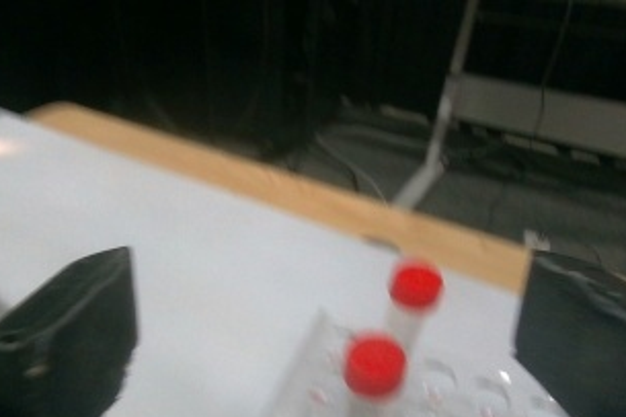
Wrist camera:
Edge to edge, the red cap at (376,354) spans 20 mm.
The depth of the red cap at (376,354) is 152 mm.
